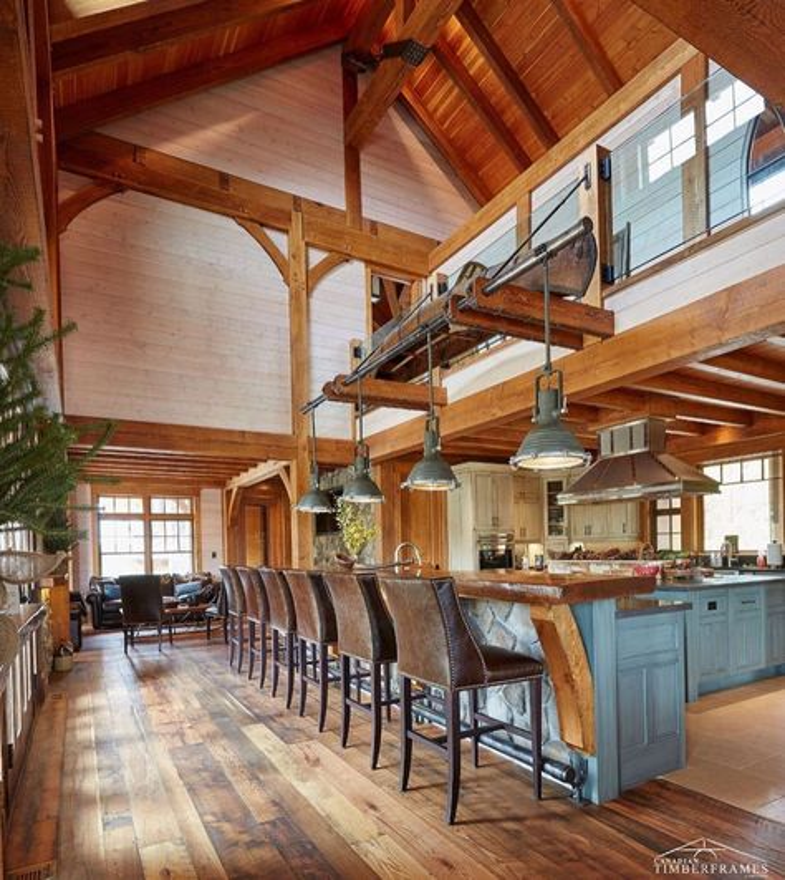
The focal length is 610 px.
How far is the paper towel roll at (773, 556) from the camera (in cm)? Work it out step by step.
Endpoints: (773, 541), (775, 568)
Physical span ≈ 28.6 cm
Apparent span = √((775 - 773)² + (568 - 541)²) = 27 px
Depth = focal length × physical span / apparent span = 610 × 28.6 / 27 = 646.1 cm
